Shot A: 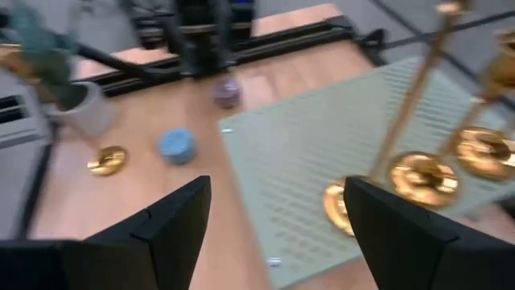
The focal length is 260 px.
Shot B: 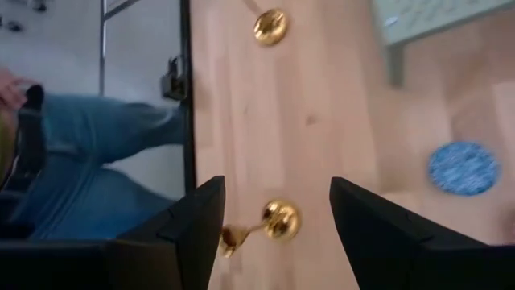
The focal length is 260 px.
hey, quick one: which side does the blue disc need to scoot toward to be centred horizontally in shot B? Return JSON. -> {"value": "left"}
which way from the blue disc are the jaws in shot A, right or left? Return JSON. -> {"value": "right"}
